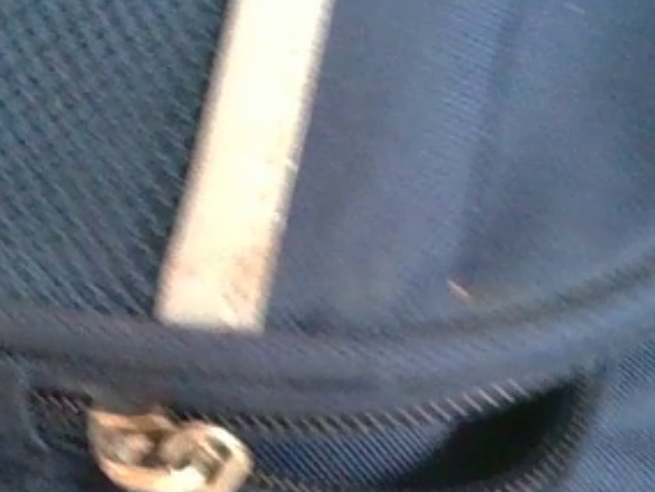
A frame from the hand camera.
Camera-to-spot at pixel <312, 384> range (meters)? 0.090
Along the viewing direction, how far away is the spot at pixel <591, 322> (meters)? 0.097
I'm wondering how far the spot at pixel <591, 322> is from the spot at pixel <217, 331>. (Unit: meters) 0.039
